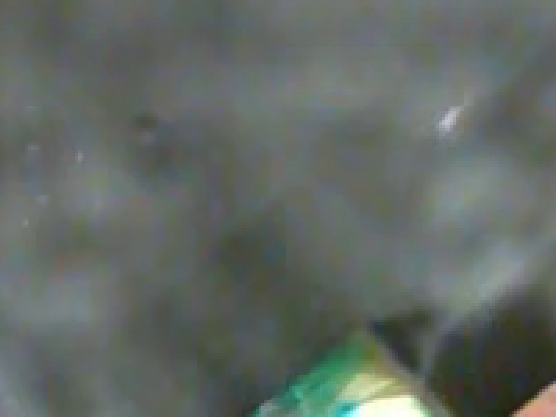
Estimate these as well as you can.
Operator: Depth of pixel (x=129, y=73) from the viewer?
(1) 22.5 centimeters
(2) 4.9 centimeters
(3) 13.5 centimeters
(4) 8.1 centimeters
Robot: (1)
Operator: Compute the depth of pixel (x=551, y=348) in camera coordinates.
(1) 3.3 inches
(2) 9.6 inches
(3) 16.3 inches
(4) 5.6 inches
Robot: (2)
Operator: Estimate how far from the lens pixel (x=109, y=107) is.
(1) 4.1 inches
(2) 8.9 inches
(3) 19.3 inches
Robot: (2)
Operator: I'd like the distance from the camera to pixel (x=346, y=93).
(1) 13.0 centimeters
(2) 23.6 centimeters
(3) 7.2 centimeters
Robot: (2)
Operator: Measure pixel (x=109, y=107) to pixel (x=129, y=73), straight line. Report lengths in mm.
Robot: 10 millimeters.
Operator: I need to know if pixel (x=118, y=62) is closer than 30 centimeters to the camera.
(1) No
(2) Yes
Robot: (2)
